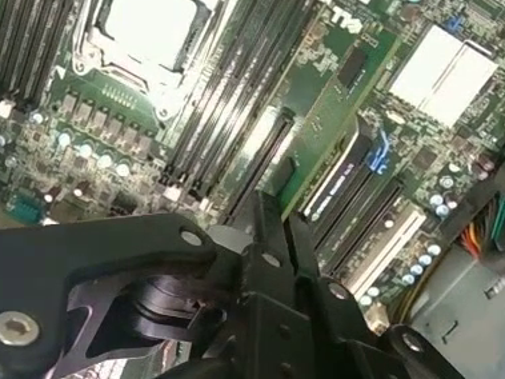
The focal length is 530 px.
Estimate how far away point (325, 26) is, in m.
0.292
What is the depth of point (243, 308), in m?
0.102
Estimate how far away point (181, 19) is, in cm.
29.2
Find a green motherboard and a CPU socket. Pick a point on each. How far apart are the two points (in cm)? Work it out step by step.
Green motherboard: pixel (155, 72), depth ≈ 30.8 cm
CPU socket: pixel (161, 2), depth ≈ 28.8 cm
Difference across the image ≈ 3.3 cm
Depth difference = 30.8 − 28.8 = 2.0 cm
Distance = √(difference across the image² + depth difference²) = √(3.3² + 2.0²) = 3.9 cm
